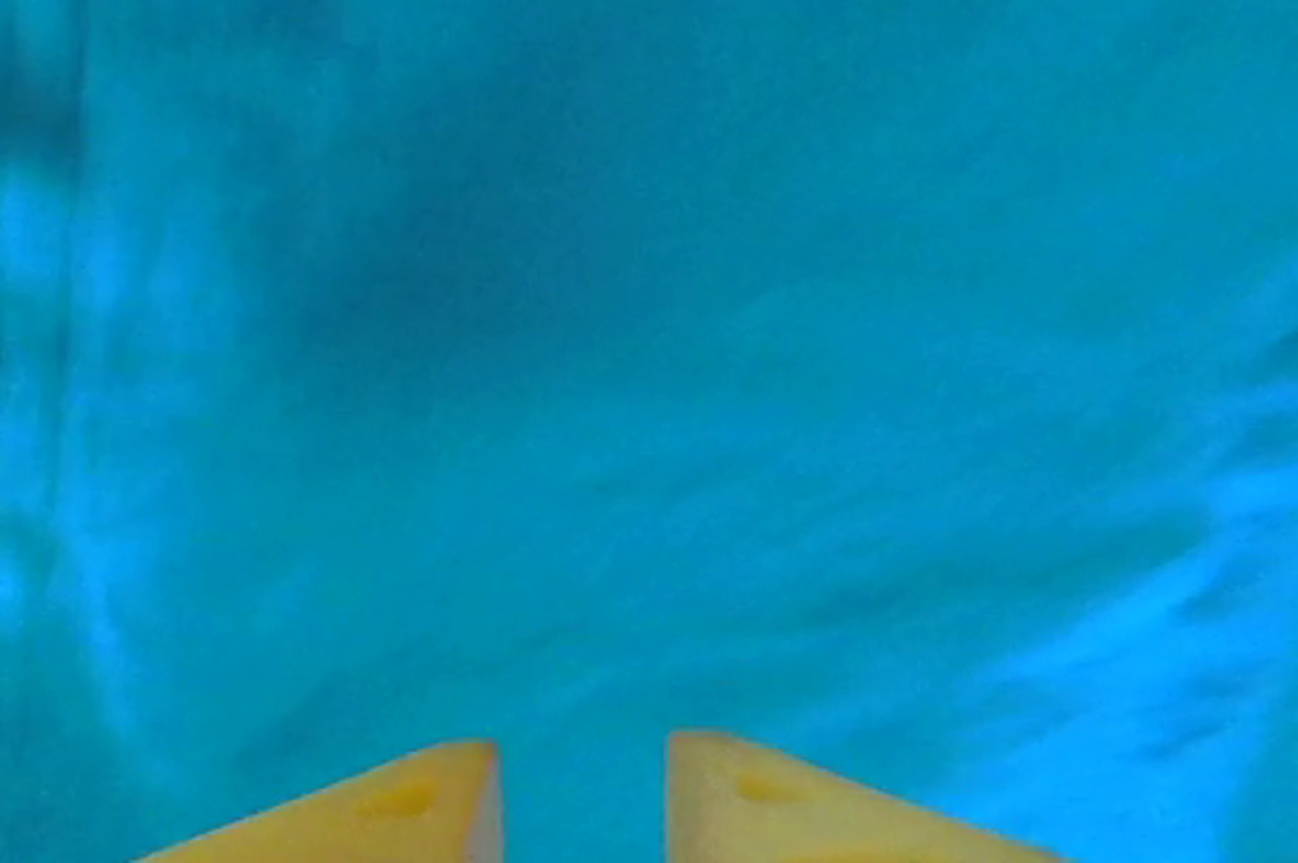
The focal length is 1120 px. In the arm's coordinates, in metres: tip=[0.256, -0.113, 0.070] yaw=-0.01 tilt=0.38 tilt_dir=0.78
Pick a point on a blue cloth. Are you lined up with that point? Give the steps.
Blue cloth: pixel (570, 232)
Spot straight below the gripper: (470, 575)
Gap right in the picture ~ 0.014 m
Gap up in the picture ~ 0.044 m
Picture right, in the arm's axes = (cos(yaw), sin(yaw)) = (cos(-0.01), sin(-0.01)) = (1.000, -0.010)
Picture up, in the arm's axes = (-sin(yaw), cos(yaw)) = (0.010, 1.000)
Move = gap right * picture right + gap up * picture up = 0.014 * (1.000, -0.010) + 0.044 * (0.010, 1.000) = (0.014, 0.044) m
New position = tip + move = (0.256, -0.113) + (0.014, 0.044) = (0.270, -0.069) m
Distance to move = sqrt(0.014**2 + 0.044**2) = 0.046 m
Lined up (within 0.02 m)? 0.046 >= 0.02, so no
